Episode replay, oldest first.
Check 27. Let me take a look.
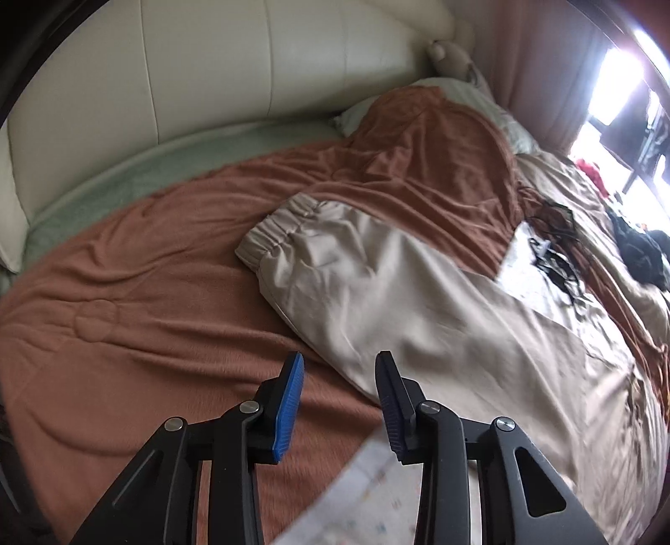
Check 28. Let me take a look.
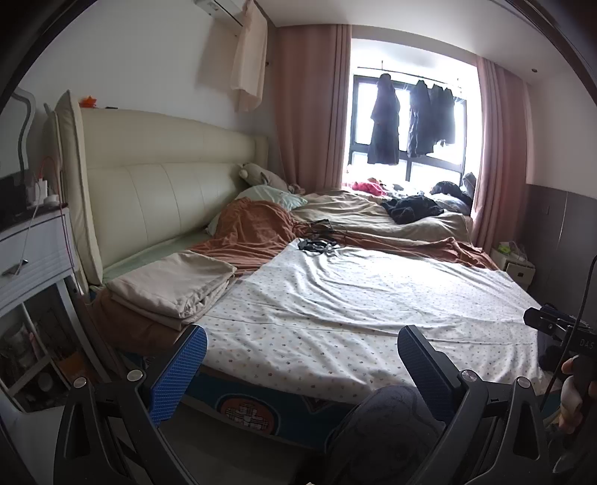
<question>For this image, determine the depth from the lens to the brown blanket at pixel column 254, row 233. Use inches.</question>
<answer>43.5 inches</answer>
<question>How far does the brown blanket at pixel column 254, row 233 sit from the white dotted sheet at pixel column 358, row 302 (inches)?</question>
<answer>25.9 inches</answer>
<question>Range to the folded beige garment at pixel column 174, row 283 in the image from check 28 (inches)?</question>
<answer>23.0 inches</answer>
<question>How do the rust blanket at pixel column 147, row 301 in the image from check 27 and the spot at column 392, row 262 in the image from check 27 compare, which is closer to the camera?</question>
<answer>the rust blanket at pixel column 147, row 301 in the image from check 27</answer>
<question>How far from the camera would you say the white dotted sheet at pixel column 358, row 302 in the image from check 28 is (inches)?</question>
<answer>25.4 inches</answer>
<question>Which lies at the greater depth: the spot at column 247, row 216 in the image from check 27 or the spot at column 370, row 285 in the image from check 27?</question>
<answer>the spot at column 247, row 216 in the image from check 27</answer>
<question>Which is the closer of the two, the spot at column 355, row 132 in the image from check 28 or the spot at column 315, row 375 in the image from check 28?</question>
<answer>the spot at column 315, row 375 in the image from check 28</answer>
